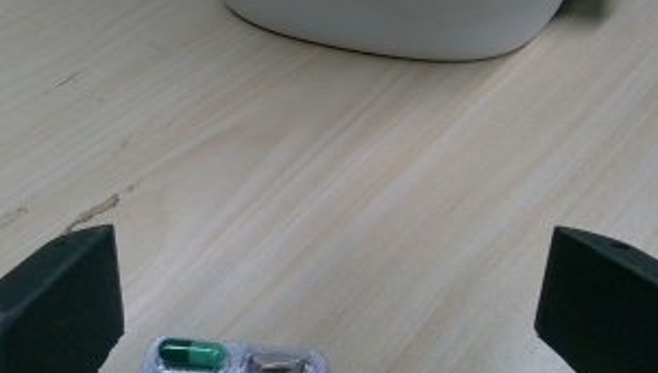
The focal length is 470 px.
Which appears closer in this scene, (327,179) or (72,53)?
(327,179)

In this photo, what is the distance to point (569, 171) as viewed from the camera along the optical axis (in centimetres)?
19.3

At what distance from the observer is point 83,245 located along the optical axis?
79 mm

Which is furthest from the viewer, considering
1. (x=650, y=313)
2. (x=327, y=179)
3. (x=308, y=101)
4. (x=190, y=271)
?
(x=308, y=101)

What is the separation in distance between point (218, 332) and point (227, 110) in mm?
103

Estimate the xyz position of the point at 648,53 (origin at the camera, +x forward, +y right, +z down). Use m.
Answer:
(0.235, 0.147, -0.061)

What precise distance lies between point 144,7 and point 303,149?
0.140 meters

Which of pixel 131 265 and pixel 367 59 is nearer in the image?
pixel 131 265

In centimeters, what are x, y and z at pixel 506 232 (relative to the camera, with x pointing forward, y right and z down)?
(17.6, 6.4, 1.7)

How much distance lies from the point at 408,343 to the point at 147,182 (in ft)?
0.386

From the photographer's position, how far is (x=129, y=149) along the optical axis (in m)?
0.197

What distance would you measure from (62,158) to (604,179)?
0.220m

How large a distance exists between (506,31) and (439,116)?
49 millimetres

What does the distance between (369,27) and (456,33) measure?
3.8cm

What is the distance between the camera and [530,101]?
0.217m

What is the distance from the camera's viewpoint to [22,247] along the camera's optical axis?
168 mm

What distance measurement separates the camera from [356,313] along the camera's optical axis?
156 mm

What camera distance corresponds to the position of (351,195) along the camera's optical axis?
7.24 inches

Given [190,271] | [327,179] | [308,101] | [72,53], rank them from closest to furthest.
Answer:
[190,271]
[327,179]
[308,101]
[72,53]

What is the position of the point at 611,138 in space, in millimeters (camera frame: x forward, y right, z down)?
(204, 114, -19)

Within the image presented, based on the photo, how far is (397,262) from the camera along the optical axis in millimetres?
167

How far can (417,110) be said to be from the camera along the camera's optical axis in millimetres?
212

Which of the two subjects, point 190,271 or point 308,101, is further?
point 308,101
